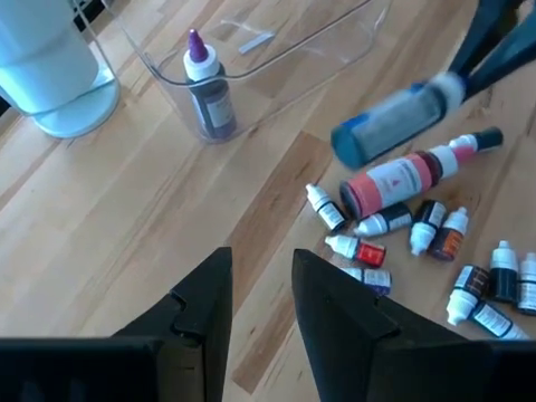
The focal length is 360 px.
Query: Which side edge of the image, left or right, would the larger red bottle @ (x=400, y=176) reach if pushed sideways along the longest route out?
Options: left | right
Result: left
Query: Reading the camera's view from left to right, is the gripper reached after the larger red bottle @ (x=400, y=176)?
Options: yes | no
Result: no
